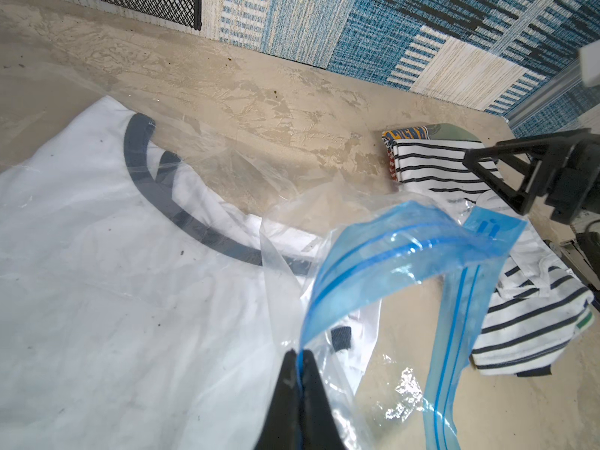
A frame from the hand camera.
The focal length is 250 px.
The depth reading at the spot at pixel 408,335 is 29.1 centimeters.
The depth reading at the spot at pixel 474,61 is 51.4 centimeters.
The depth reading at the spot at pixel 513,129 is 67.2 centimeters.
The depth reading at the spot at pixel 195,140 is 29.1 centimeters.
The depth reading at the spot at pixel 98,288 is 19.7 centimeters.
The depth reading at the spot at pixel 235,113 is 33.2 centimeters.
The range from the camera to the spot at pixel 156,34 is 34.0 centimeters.
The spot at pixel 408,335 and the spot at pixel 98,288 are 30.6 centimeters apart.
